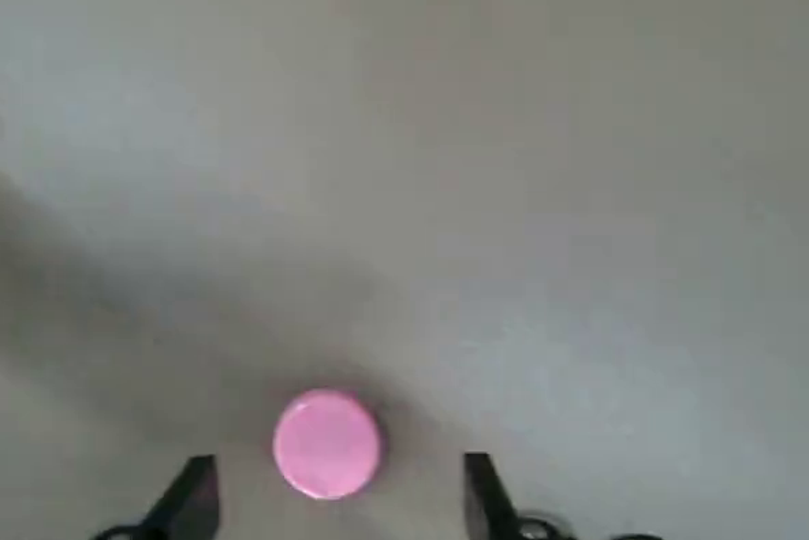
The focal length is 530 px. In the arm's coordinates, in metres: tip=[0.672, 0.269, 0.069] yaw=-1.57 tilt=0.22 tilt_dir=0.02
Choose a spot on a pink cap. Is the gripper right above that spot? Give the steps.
Pink cap: pixel (328, 443)
Where the gripper would land: (353, 434)
Gap right in the image: about -0.010 m
Gap up in the image: about -0.003 m
Image right, in the arm's axes = (cos(yaw), sin(yaw)) = (cos(-1.57), sin(-1.57)) = (0.001, -1.000)
Image up, in the arm's axes = (-sin(yaw), cos(yaw)) = (1.000, 0.001)
Move = gap right * image right + gap up * image up = -0.010 * (0.001, -1.000) + (-0.003) * (1.000, 0.001) = (-0.003, 0.010) m
New position = tip + move = (0.672, 0.269) + (-0.003, 0.010) = (0.669, 0.279) m
Distance to move = sqrt((-0.003)^2 + 0.010^2) = 0.010 m
Lined up (within 0.02 m)? 0.010 < 0.02, so yes
